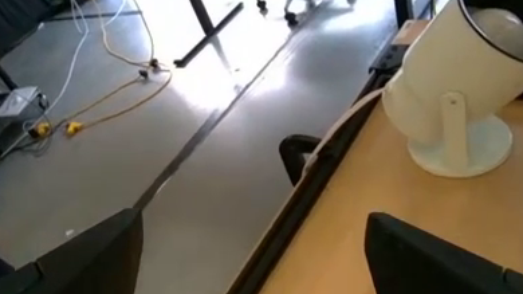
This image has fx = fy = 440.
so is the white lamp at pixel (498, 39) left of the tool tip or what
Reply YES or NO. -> NO
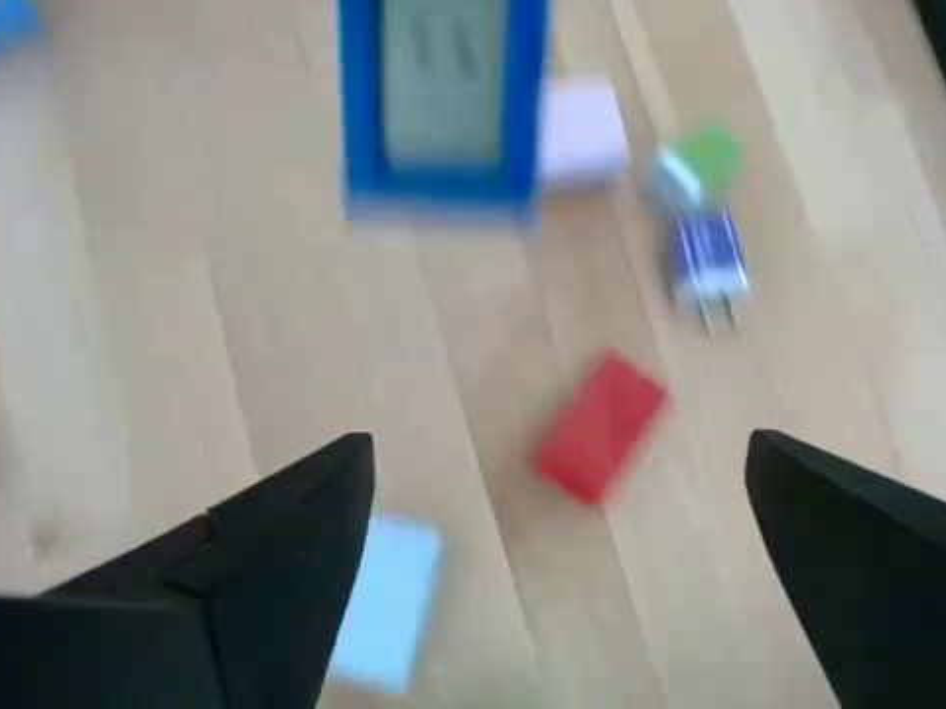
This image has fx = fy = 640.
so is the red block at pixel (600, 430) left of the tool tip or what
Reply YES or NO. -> NO
